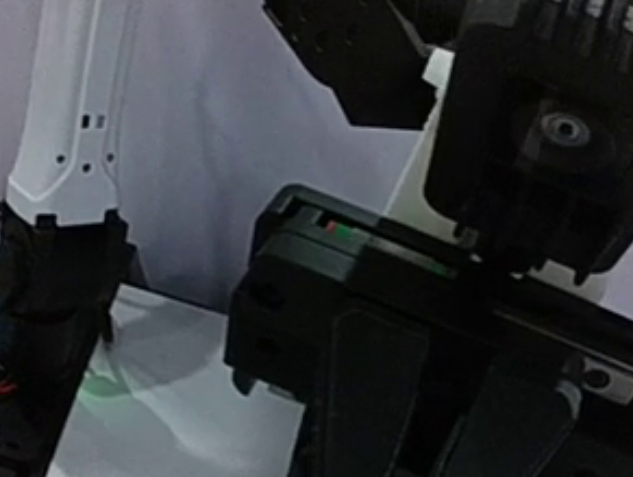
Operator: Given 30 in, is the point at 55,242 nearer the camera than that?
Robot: Yes
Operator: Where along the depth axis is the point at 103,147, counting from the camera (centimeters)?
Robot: 43.9 cm
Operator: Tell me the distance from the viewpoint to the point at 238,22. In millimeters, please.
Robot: 621 mm
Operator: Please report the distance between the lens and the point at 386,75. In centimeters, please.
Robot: 22.0 cm
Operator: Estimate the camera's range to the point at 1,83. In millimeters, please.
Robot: 655 mm
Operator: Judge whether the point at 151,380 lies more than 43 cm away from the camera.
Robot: Yes
